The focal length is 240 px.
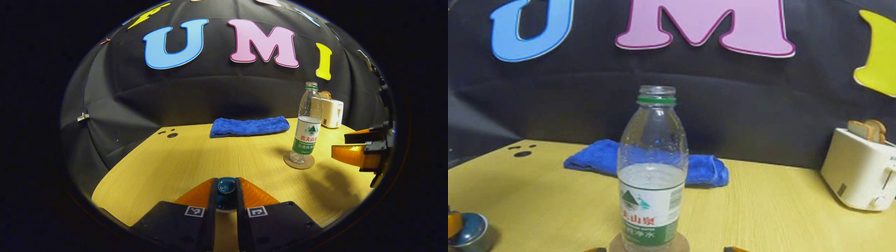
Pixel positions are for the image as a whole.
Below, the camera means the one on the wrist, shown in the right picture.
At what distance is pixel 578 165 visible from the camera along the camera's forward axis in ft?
1.419

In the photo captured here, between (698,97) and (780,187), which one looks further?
(698,97)

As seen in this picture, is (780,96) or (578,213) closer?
(578,213)

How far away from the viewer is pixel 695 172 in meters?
0.395

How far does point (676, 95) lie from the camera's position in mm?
489

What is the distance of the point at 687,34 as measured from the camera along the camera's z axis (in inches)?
16.97

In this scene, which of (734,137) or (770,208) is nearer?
(770,208)

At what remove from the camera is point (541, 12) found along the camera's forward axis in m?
0.434

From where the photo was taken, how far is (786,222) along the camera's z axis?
0.267 m

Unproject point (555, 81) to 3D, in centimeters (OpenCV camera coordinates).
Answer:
(-28.4, -13.9, 51.8)

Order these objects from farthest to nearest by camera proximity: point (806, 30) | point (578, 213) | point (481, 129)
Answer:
point (481, 129) → point (806, 30) → point (578, 213)

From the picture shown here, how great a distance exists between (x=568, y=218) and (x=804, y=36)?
555 mm

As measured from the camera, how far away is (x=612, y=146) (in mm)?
480

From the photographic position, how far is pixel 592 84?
1.664 feet

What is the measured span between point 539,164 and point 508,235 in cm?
25.7

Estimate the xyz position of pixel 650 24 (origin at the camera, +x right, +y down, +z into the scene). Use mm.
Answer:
(-42, -240, 433)

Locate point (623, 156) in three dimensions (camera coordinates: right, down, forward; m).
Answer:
(-0.040, 0.027, 0.182)

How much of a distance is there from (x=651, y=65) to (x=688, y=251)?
0.396m

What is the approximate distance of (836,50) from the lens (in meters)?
0.380

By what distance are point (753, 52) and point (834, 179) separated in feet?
1.092

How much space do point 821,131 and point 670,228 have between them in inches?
17.20

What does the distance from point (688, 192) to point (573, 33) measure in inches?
18.09

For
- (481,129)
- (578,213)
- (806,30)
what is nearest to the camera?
(578,213)
